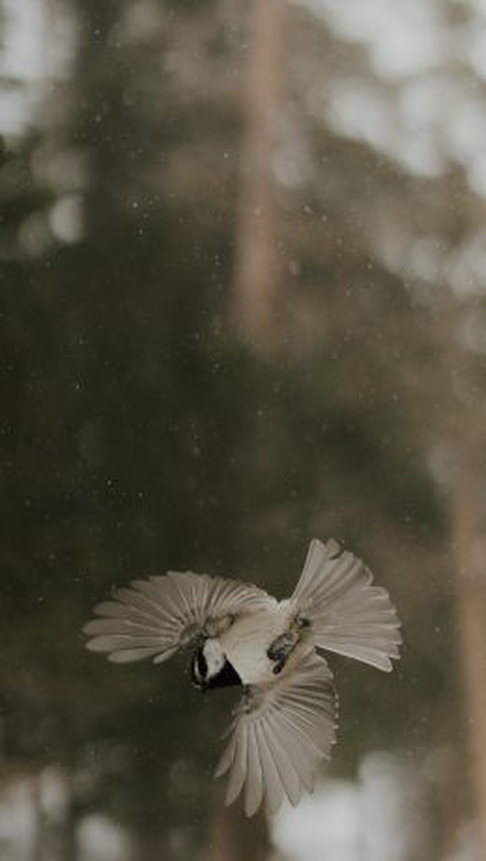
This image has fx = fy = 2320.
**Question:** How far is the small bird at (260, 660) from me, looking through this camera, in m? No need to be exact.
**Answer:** 1.15

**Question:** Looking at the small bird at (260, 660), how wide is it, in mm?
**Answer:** 150

